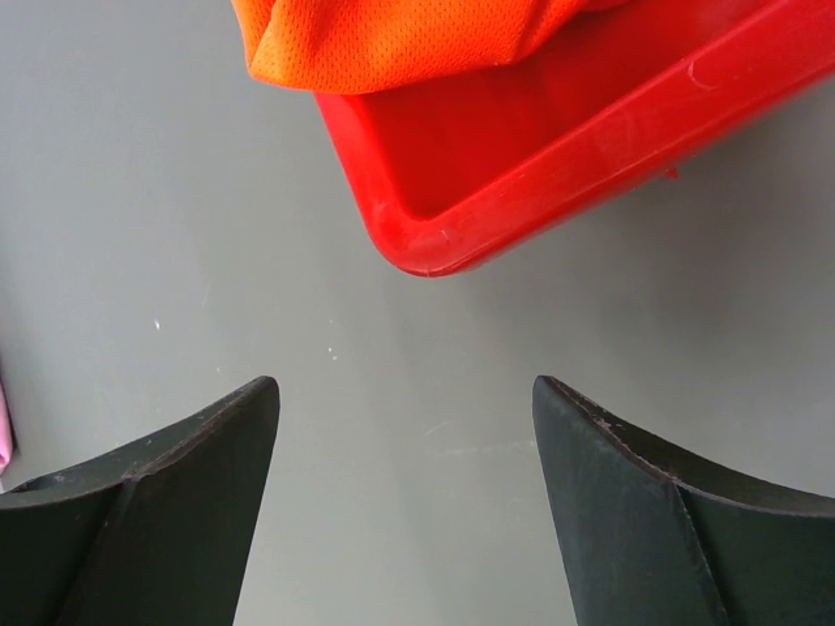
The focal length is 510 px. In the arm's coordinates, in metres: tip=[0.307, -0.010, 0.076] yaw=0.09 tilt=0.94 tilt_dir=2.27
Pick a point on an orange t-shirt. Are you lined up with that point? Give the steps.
Orange t-shirt: pixel (337, 46)
Where the gripper would land if lowered straight down: (507, 351)
Gap right in the picture ≈ 0.003 m
Gap up in the picture ≈ 0.084 m
Picture right, in the arm's axes = (cos(yaw), sin(yaw)) = (cos(0.09), sin(0.09)) = (0.996, 0.090)
Picture up, in the arm's axes = (-sin(yaw), cos(yaw)) = (-0.090, 0.996)
Move = gap right × picture right + gap up × picture up = 0.003 × (0.996, 0.090) + 0.084 × (-0.090, 0.996) = (-0.005, 0.084) m
Target = tip + move = (0.307, -0.010) + (-0.005, 0.084) = (0.302, 0.074) m
Distance to move = √((-0.005)² + 0.084²) = 0.084 m
Lined up (within 0.02 m)? 0.084 ≥ 0.02, so no
